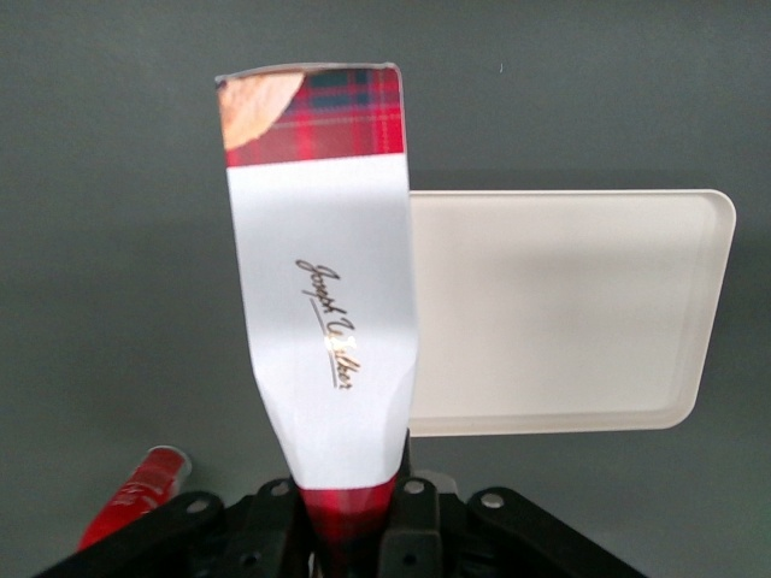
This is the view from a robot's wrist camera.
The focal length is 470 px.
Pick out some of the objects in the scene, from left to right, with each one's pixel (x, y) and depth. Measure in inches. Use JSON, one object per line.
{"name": "red can", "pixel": [163, 471], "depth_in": 18.9}
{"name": "white rectangular tray", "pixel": [566, 310], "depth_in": 19.3}

